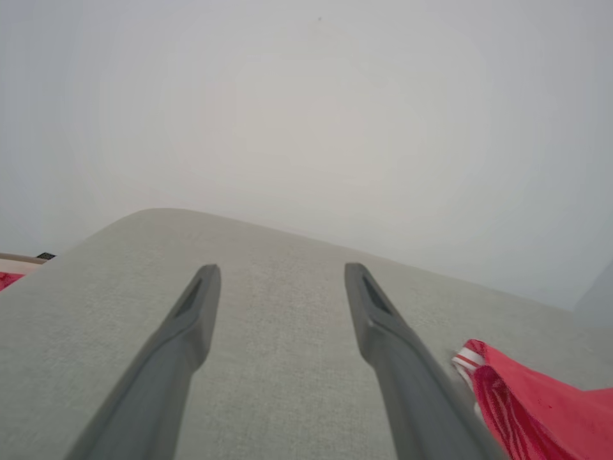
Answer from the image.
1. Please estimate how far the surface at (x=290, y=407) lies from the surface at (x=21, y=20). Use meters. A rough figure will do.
Roughly 0.76 m
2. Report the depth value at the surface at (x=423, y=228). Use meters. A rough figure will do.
Roughly 0.66 m
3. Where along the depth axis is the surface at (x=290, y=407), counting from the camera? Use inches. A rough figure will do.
Roughly 9 in
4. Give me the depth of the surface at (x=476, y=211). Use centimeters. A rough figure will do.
Roughly 64 cm
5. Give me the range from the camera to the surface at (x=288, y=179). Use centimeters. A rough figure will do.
Roughly 63 cm
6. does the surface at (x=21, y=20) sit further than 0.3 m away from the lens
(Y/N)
Y
